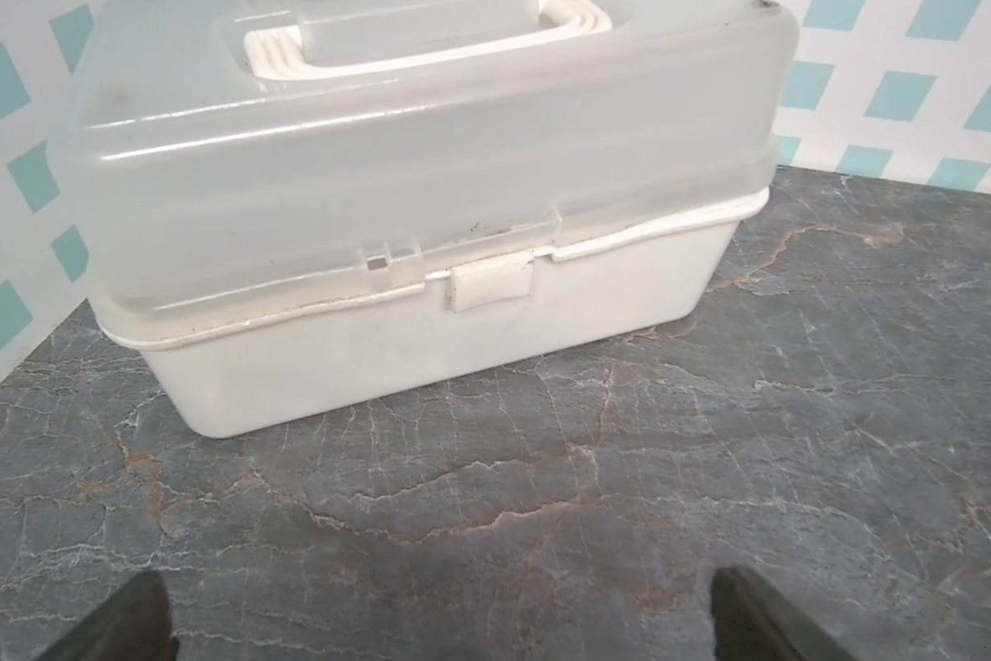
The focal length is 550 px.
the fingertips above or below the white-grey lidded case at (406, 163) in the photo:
Below.
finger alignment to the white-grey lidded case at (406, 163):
Left: 0.8 cm and up: 4.6 cm.
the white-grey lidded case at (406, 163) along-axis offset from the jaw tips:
10.7 cm.
